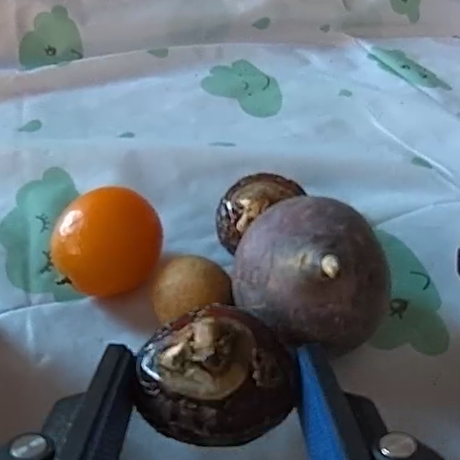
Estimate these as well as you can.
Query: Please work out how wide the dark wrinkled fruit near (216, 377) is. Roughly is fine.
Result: 4 cm
